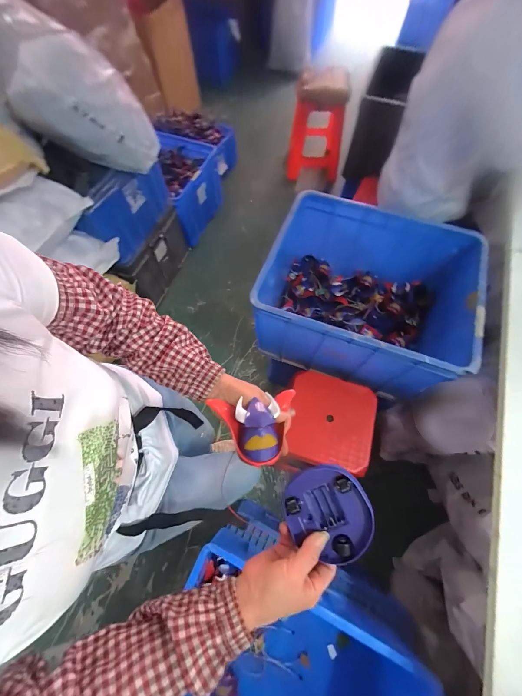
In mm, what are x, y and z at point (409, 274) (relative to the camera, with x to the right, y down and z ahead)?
(558, -276, 1011)

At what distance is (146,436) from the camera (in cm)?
41.0

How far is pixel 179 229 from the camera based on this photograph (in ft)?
4.686

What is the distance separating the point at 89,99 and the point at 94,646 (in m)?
1.166

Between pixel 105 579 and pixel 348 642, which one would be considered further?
pixel 105 579

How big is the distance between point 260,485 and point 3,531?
43.79 inches

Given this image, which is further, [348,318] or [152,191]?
[152,191]

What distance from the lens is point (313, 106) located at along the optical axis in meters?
1.531

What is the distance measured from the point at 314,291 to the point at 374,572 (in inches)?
42.79

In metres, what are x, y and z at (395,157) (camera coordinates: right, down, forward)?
(0.477, -0.676, 0.957)

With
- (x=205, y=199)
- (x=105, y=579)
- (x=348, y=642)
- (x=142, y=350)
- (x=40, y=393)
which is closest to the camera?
(x=40, y=393)

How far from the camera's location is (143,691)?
25.9 cm

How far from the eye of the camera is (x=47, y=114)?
29.85 inches

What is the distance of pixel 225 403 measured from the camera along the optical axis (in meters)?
0.390

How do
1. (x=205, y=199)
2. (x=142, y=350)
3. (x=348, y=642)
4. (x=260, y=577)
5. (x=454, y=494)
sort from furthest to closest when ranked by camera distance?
(x=205, y=199) > (x=454, y=494) > (x=348, y=642) > (x=142, y=350) > (x=260, y=577)

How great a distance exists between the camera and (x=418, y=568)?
3.137 feet

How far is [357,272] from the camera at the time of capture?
42.87 inches

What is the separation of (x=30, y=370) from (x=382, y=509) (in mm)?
1329

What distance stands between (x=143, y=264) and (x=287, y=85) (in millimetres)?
1466

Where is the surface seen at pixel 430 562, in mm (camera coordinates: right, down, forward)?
(591, 750, 942)

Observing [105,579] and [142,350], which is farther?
[105,579]

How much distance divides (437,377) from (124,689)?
778 millimetres

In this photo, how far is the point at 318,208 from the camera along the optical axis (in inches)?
35.26
